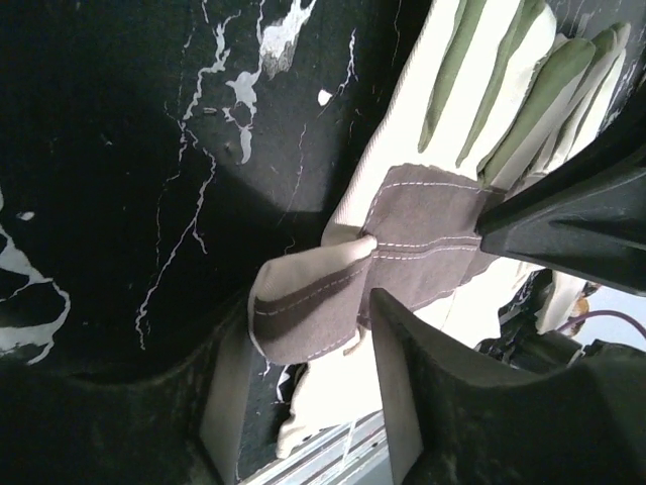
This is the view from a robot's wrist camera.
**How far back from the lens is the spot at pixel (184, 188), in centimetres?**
11.4

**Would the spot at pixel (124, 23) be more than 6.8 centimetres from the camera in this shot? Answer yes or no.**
Yes.

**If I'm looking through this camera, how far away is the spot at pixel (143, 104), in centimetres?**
9.7

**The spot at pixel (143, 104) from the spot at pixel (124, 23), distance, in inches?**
0.7

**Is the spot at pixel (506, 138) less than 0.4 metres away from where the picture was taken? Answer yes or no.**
Yes.

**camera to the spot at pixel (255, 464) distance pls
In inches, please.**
8.3

